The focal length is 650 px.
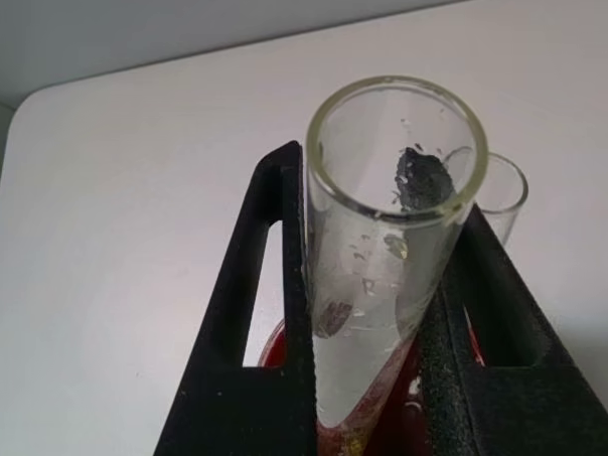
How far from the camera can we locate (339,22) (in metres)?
0.348

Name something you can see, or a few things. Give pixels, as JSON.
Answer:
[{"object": "empty clear test tube", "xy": [380, 254]}]

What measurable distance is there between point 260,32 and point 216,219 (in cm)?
10.8

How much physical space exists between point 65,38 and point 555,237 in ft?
0.931

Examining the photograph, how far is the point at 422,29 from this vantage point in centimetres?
33.2

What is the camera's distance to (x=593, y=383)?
265mm

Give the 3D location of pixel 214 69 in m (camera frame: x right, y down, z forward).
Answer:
(-0.053, -0.094, 0.379)

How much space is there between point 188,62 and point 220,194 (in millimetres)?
91

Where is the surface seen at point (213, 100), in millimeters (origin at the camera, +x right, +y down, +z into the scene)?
(-52, -75, 375)

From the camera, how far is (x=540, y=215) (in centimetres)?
28.8

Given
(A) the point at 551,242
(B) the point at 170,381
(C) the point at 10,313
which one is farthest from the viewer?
(C) the point at 10,313

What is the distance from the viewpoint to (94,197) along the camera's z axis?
39.3cm

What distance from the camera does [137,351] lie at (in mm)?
354

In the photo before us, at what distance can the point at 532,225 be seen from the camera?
0.288 metres

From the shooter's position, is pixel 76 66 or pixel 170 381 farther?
pixel 76 66

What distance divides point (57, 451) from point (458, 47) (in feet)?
0.994

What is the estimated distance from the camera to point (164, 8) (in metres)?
0.335

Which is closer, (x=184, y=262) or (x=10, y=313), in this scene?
(x=184, y=262)
